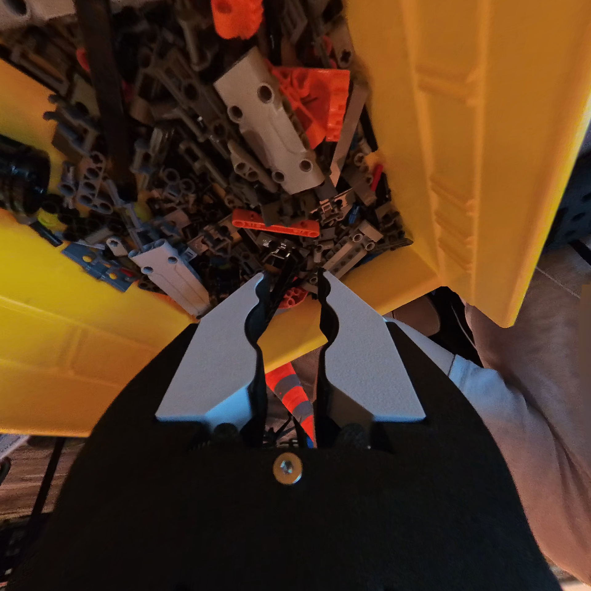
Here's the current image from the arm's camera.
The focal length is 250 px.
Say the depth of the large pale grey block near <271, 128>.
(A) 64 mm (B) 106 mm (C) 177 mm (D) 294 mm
B
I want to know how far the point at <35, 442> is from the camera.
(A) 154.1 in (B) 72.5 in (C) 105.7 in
B
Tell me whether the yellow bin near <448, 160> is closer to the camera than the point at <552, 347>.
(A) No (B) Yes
B
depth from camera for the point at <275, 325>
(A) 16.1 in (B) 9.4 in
B
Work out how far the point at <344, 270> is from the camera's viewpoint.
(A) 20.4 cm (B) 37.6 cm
A
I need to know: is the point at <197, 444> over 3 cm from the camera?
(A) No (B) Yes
B
